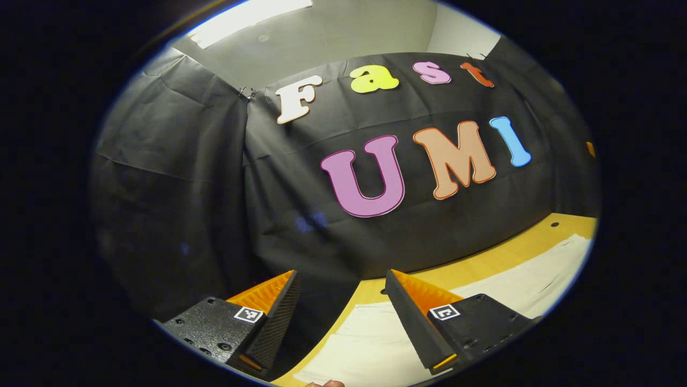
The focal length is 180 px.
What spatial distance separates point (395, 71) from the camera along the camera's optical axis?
0.645 meters

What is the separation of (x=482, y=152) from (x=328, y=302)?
1070 mm

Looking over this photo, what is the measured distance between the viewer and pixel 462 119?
55.9cm

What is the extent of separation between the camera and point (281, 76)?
841 mm

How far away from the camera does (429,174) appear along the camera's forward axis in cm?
59.6

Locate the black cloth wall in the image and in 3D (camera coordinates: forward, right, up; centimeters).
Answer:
[301, 177], at (72.6, -18.1, 9.9)

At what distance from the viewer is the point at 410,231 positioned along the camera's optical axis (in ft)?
2.077

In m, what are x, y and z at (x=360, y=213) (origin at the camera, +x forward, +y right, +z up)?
(0.673, 0.069, -0.074)

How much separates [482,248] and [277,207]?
0.964 meters

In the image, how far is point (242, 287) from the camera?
520 millimetres

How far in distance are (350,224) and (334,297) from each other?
1.430ft

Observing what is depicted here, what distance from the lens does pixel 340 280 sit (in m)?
0.711

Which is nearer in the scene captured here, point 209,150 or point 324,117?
point 209,150

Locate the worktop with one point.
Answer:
[483,263]

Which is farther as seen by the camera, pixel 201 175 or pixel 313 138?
pixel 313 138

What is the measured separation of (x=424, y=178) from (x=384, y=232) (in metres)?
0.287

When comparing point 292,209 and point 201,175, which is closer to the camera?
point 201,175

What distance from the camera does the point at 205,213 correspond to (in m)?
0.478

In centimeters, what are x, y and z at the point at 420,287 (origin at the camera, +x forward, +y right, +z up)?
(10.0, 5.6, -7.4)
